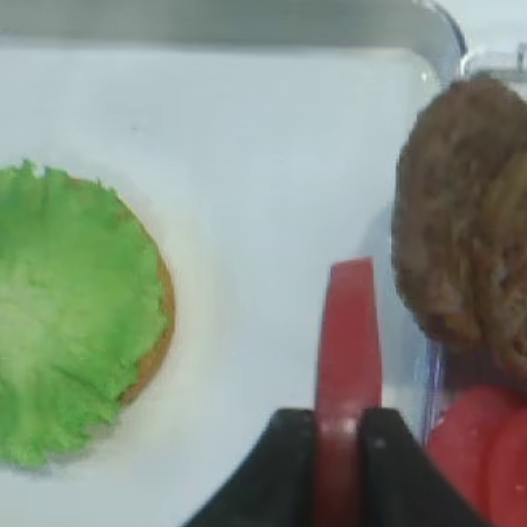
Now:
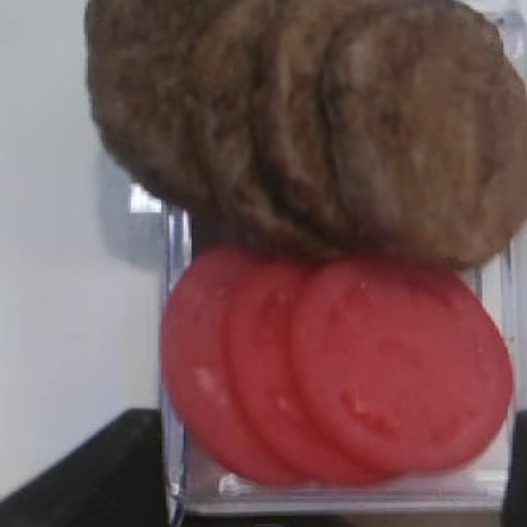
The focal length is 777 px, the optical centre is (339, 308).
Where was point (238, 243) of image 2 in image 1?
[493, 380]
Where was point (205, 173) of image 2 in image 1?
[481, 316]
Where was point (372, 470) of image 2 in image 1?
out of view
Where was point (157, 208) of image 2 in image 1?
[400, 321]
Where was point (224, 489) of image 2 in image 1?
out of view
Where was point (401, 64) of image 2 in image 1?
out of view
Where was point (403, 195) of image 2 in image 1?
out of view
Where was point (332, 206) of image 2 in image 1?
out of view
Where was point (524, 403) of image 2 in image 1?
out of view
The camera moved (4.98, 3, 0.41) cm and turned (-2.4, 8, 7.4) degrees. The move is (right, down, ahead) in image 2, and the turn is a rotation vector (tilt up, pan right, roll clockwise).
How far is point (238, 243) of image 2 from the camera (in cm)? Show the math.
Same point in image 1: (493, 380)
Lens distortion: small
With the camera's turn undone = (493, 380) rotated by (2.4, -8, -7.4) degrees = (388, 333)
Parallax in x = 388 - 238 = 150 px
Pixels from centre = 388 - 339 = 49 px
Depth = (focal length · move right - pixels from centre · move ahead) / parallax = (777 · 4.98 - 49 · 0.41) / 150 = (3869.46 - 20.09) / 150 = 3849.37 / 150 = 25.7 cm
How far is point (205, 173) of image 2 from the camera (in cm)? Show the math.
Same point in image 1: (481, 316)
Lens distortion: small
With the camera's turn undone = (481, 316) rotated by (2.4, -8, -7.4) degrees = (369, 272)
Parallax in x = 369 - 205 = 164 px
Pixels from centre = 369 - 339 = 30 px
Depth = (focal length · move right - pixels from centre · move ahead) / parallax = (777 · 4.98 - 30 · 0.41) / 164 = (3869.46 - 12.3) / 164 = 3857.16 / 164 = 23.5 cm
